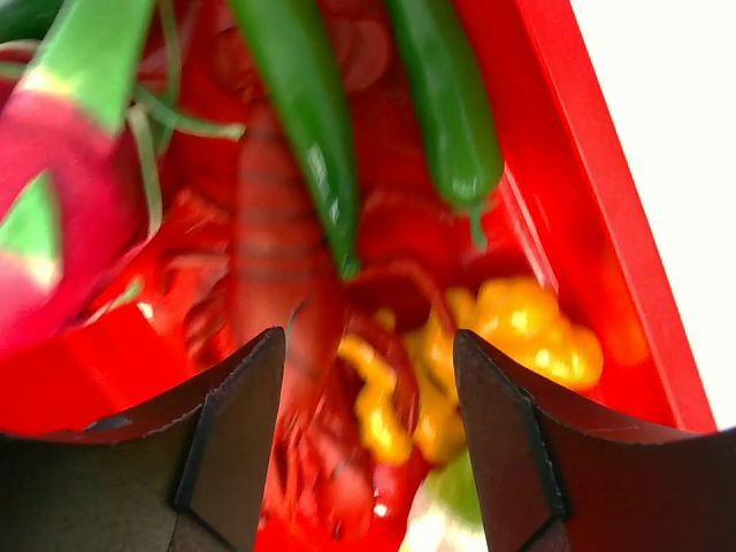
**Checking: how far is pixel (269, 343) from my camera right now?**
Around 12.9 centimetres.

**Checking: how far is pixel (496, 334) from my camera right now?**
Around 20.8 centimetres.

**Checking: how far is pixel (553, 129) from my camera right now?**
Around 14.7 centimetres.

